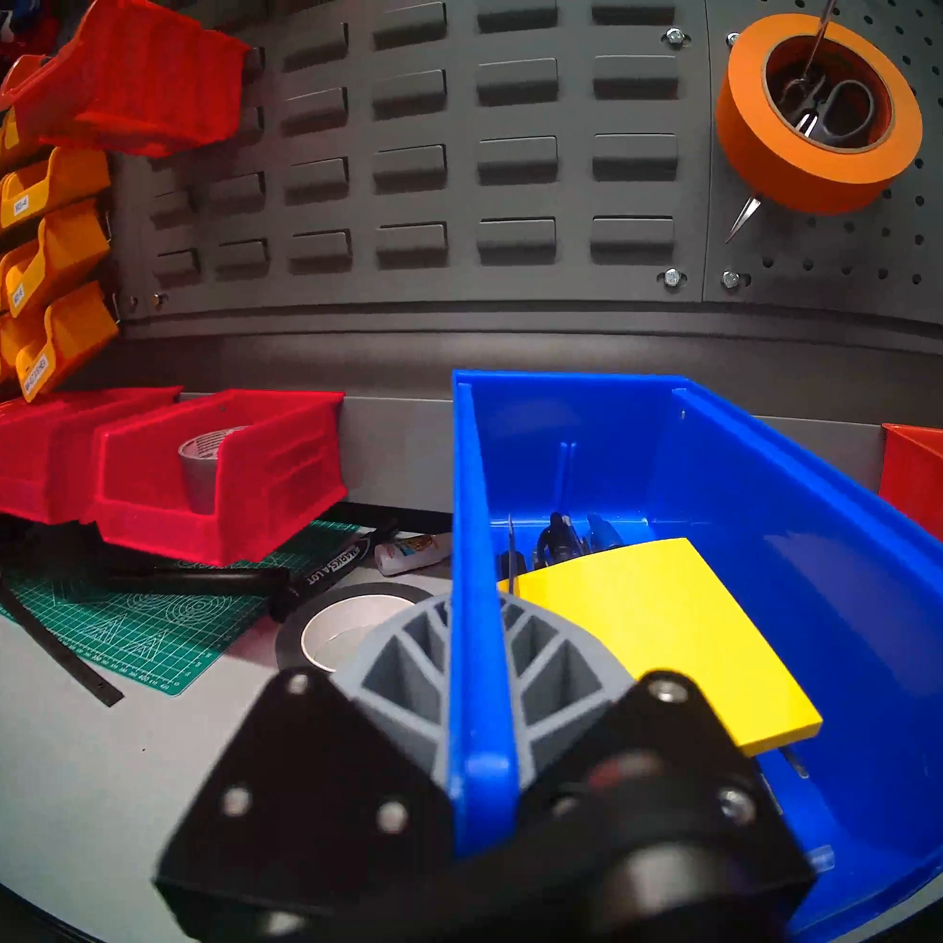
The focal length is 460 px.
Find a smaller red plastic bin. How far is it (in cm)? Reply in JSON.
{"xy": [280, 466], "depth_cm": 27.0}
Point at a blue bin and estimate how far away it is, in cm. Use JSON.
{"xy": [824, 551], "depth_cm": 12.5}
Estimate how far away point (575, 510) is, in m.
0.220
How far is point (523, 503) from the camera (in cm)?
22.0
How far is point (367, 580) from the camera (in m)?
0.390
